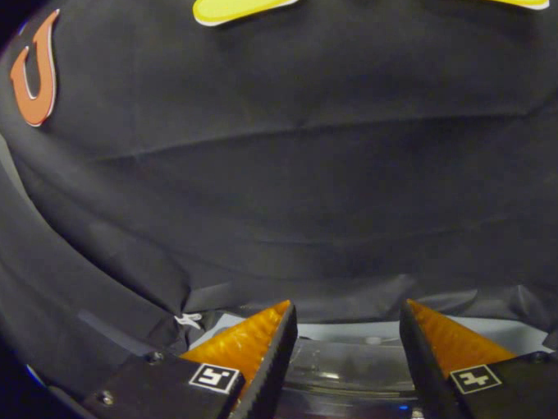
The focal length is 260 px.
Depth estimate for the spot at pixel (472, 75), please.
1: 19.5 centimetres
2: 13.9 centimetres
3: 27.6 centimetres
1
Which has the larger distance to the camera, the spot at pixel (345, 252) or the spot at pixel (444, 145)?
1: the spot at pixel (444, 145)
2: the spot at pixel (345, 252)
2
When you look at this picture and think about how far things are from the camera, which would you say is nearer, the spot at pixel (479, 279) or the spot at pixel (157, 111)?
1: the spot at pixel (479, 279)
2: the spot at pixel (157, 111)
2
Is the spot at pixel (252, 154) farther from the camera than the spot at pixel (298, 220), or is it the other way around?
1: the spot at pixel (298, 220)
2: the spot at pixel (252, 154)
1
